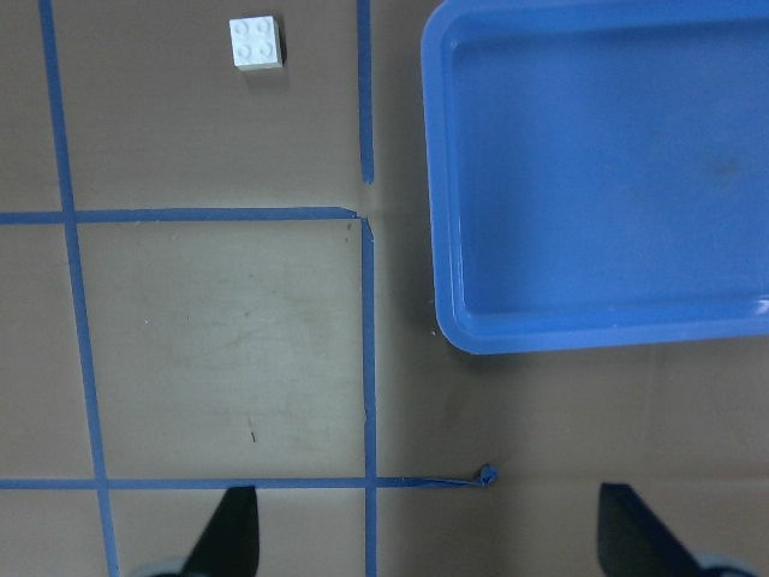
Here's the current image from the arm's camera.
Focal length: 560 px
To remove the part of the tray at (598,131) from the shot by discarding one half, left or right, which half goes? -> Right
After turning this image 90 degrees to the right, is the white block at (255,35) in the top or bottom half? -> Top
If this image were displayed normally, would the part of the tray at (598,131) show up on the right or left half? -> Right
